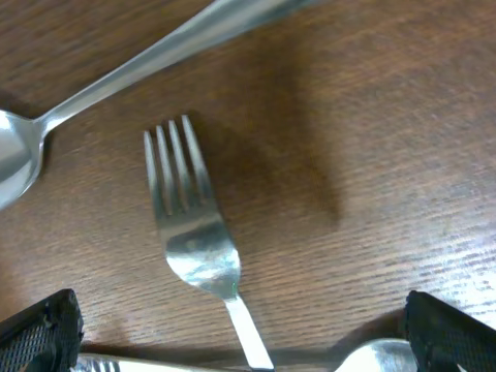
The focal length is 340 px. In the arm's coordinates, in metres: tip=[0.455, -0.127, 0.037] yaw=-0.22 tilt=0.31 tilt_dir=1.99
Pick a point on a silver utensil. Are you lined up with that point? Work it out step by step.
Silver utensil: pixel (200, 251)
Spot straight below the gripper: (260, 254)
Offset right in the picture: about -0.019 m
Offset up in the picture: about 0.007 m
Picture right, in the arm's axes = (cos(yaw), sin(yaw)) = (cos(-0.22), sin(-0.22)) = (0.976, -0.218)
Picture up, in the arm's axes = (-sin(yaw), cos(yaw)) = (0.218, 0.976)
Move = offset right * picture right + offset up * picture up = -0.019 * (0.976, -0.218) + 0.007 * (0.218, 0.976) = (-0.017, 0.011) m
Target = tip + move = (0.455, -0.127) + (-0.017, 0.011) = (0.438, -0.116) m
Distance to move = sqrt((-0.017)^2 + 0.011^2) = 0.02025 m
Lined up (within 0.02 m)? 0.02025 >= 0.02, so no
